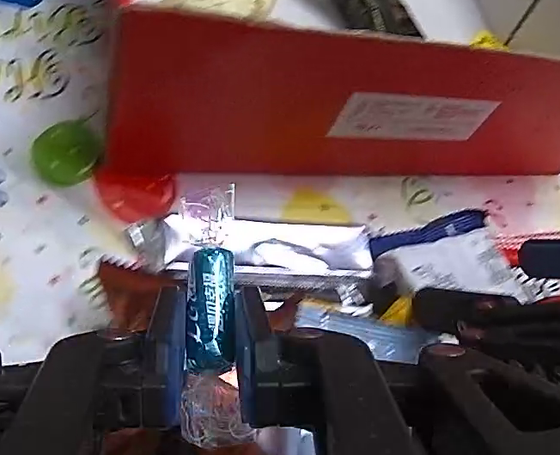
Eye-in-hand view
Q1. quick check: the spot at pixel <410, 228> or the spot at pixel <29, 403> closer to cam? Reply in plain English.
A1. Pretty sure it's the spot at pixel <29, 403>.

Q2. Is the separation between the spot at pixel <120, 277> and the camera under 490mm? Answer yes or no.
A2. yes

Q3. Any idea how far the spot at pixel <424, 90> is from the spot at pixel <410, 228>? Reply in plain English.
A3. 84mm or so.

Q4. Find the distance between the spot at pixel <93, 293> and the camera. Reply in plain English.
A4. 272mm, roughly.

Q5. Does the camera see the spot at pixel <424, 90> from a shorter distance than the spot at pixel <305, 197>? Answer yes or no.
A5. yes

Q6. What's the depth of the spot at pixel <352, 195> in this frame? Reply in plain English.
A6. Its depth is about 334mm.

